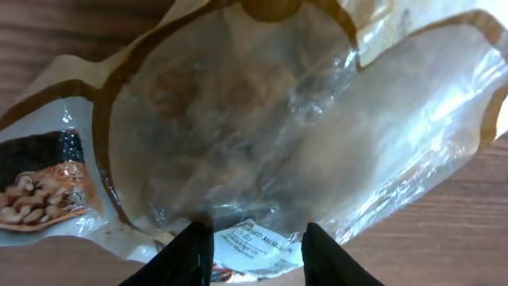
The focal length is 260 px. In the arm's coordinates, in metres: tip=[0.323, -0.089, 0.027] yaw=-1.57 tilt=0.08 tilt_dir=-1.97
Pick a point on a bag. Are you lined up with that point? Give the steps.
Bag: pixel (270, 119)
Where the gripper would land: (251, 215)
Error right in the picture ~ 0.007 m
Error up in the picture ~ 0.037 m
Picture right, in the arm's axes = (cos(yaw), sin(yaw)) = (cos(-1.57), sin(-1.57)) = (0.001, -1.000)
Picture up, in the arm's axes = (-sin(yaw), cos(yaw)) = (1.000, 0.001)
Move = error right * picture right + error up * picture up = 0.007 * (0.001, -1.000) + 0.037 * (1.000, 0.001) = (0.037, -0.007) m
Goal = tip + move = (0.323, -0.089) + (0.037, -0.007) = (0.360, -0.096) m
Length of the move = sqrt(0.037**2 + (-0.007)**2) = 0.038 m
Lined up (within 0.02 m)? 0.038 >= 0.02, so no
